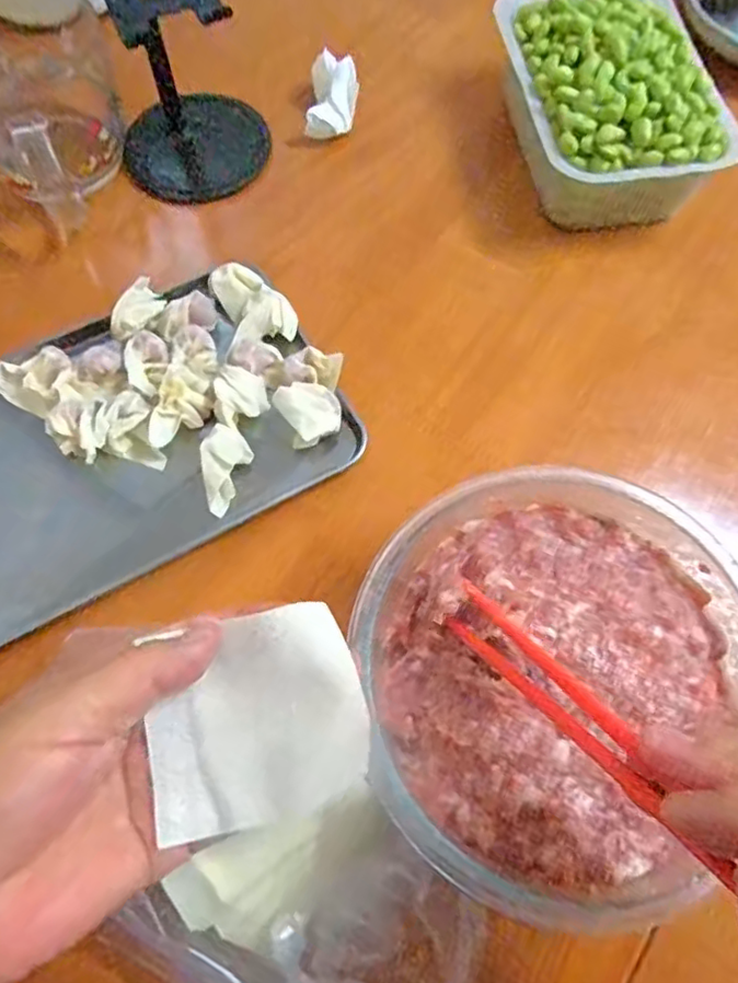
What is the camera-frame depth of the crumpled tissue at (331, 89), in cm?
44.8
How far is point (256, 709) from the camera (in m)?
0.22
